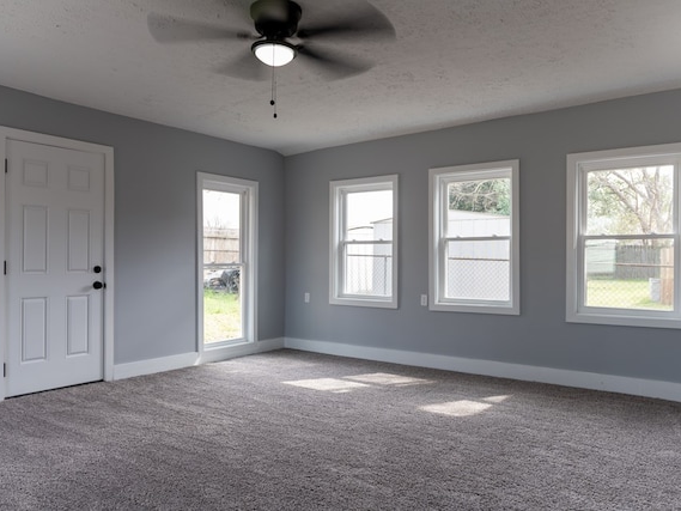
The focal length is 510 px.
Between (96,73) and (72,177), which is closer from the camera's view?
(96,73)

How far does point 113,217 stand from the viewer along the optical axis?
4793 millimetres

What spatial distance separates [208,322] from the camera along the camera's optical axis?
582cm

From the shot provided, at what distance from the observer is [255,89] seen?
4201mm

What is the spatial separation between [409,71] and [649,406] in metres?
3.14

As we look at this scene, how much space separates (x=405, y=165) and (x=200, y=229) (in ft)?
7.71

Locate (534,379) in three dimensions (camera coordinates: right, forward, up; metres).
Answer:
(1.79, 4.76, -1.15)

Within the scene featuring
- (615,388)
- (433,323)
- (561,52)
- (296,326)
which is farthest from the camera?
(296,326)

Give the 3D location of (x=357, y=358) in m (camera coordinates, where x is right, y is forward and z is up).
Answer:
(0.19, 5.90, -1.18)

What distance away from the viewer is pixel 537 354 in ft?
15.7

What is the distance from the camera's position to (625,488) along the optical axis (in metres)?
2.58

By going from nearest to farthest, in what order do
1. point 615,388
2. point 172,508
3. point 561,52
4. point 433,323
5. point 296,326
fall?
1. point 172,508
2. point 561,52
3. point 615,388
4. point 433,323
5. point 296,326

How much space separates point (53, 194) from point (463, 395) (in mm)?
3881

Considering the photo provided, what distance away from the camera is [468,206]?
5.29 metres

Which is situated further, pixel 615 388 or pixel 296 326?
pixel 296 326

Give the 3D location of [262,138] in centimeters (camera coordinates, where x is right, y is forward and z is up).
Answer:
(-89, 587, 134)

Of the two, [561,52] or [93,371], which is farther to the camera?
[93,371]

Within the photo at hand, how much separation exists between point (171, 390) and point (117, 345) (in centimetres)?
83

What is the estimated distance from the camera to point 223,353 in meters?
5.84

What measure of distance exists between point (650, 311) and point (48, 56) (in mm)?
4994

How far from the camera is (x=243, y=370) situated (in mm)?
5270

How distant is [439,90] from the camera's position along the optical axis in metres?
4.23

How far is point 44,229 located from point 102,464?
7.73ft
